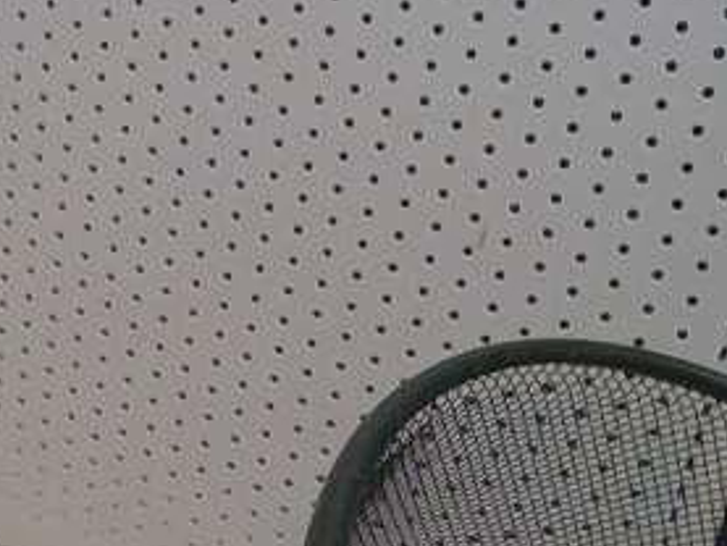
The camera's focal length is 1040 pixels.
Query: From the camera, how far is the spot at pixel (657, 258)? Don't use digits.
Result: four hundred eighty-one millimetres
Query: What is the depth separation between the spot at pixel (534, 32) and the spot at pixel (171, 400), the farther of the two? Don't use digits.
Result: eighty-seven millimetres
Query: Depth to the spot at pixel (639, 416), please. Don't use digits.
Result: four hundred ninety-six millimetres
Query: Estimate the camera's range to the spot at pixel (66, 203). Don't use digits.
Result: five hundred sixty-four millimetres
